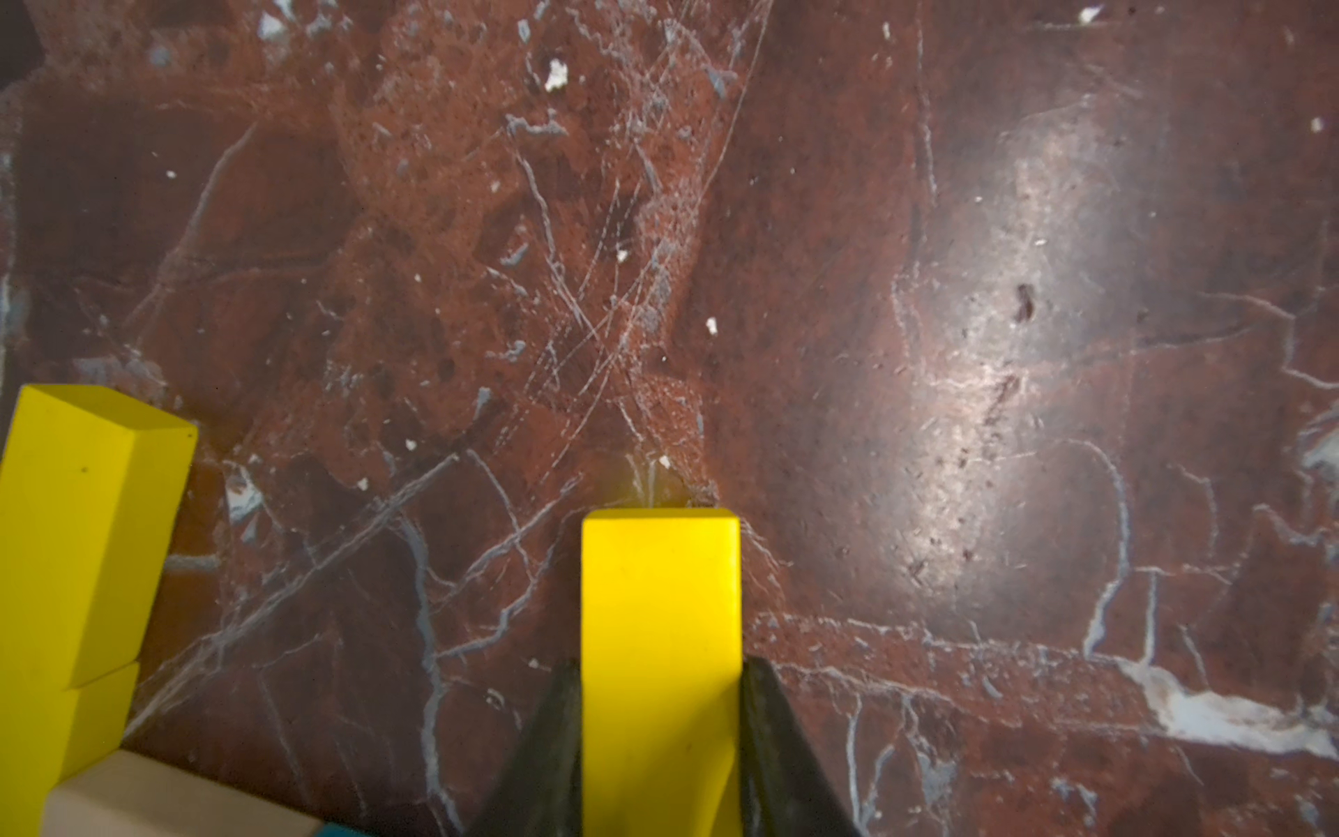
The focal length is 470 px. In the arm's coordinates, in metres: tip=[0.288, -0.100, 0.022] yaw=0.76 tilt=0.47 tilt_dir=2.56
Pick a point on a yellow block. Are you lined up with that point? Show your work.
Yellow block: pixel (661, 602)
Spot straight below the gripper: (667, 682)
Gap right in the image ≈ 0.000 m
Gap up in the image ≈ 0.018 m
Image right, in the arm's axes = (cos(yaw), sin(yaw)) = (cos(0.76), sin(0.76)) = (0.725, 0.689)
Image up, in the arm's axes = (-sin(yaw), cos(yaw)) = (-0.689, 0.725)
Move = gap right × image right + gap up × image up = 0.000 × (0.725, 0.689) + 0.018 × (-0.689, 0.725) = (-0.012, 0.013) m
Target = tip + move = (0.288, -0.100) + (-0.012, 0.013) = (0.276, -0.087) m
Distance to move = √((-0.012)² + 0.013²) = 0.018 m
Lined up (within 0.02 m)? 0.018 < 0.02, so yes
